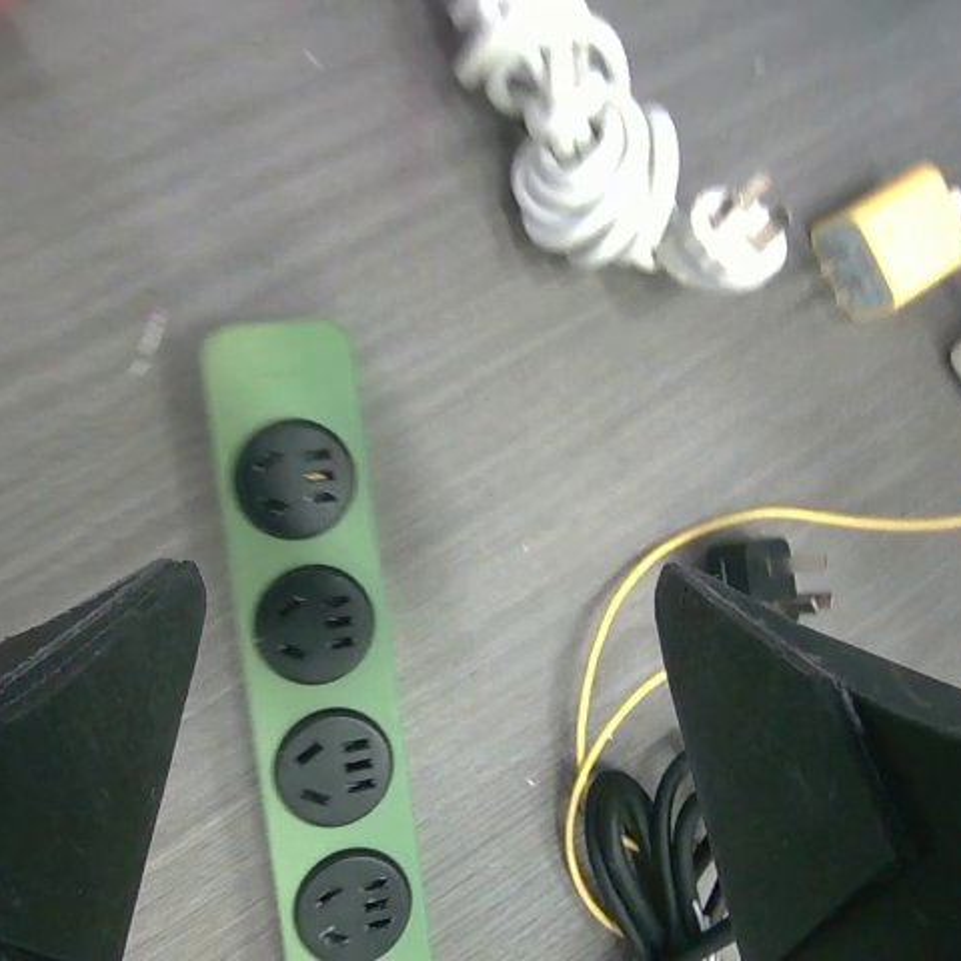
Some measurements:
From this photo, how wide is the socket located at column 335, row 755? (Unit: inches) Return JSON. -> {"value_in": 1.4}
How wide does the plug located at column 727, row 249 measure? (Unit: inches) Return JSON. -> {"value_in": 1.7}
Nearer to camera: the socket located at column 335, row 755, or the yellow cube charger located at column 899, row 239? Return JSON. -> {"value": "socket"}
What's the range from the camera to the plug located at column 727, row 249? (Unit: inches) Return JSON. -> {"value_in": 10.0}
